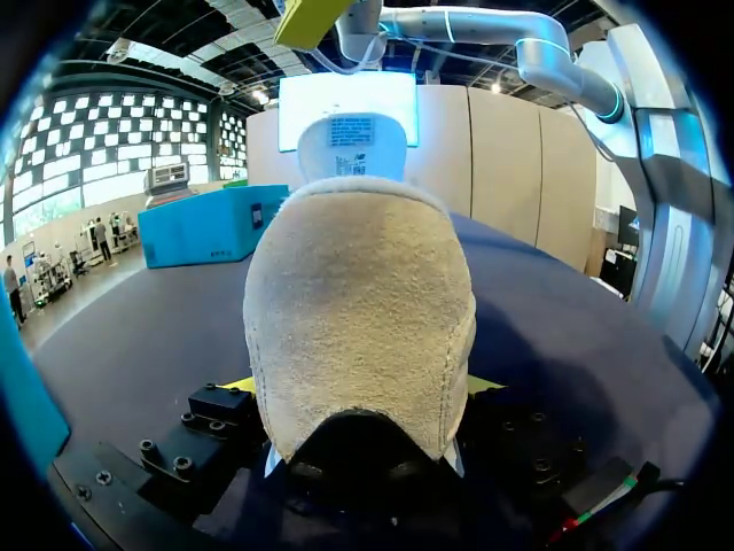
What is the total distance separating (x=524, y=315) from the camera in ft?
0.702

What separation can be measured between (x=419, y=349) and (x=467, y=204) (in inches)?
91.17

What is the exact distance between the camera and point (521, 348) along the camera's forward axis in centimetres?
16.7

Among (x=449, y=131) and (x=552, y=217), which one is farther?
(x=552, y=217)

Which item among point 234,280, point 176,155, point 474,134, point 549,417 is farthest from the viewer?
point 176,155

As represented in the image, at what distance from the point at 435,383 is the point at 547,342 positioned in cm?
18.2

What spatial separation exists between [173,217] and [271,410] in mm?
510

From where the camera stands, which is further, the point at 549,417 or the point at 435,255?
the point at 549,417

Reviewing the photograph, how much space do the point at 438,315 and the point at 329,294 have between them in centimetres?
3.0

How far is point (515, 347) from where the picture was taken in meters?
0.170

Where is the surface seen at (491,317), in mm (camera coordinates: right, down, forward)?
(125, 36, 216)

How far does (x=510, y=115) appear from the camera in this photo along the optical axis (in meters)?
1.618

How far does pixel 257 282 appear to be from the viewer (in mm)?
65

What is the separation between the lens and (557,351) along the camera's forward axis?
0.504 feet

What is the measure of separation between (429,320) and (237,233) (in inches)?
17.25

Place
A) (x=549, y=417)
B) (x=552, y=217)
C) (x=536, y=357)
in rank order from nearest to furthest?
1. (x=549, y=417)
2. (x=536, y=357)
3. (x=552, y=217)

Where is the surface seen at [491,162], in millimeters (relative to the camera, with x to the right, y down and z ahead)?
(1181, -1110, 1851)

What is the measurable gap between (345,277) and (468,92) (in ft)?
8.329

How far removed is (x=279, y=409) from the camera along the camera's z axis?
6.2cm

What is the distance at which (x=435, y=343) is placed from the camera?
0.063m

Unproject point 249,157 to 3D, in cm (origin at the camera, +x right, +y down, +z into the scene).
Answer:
(-127.0, -135.3, 219.7)

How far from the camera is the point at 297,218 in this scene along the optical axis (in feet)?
0.205

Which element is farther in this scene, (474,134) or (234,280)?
(474,134)
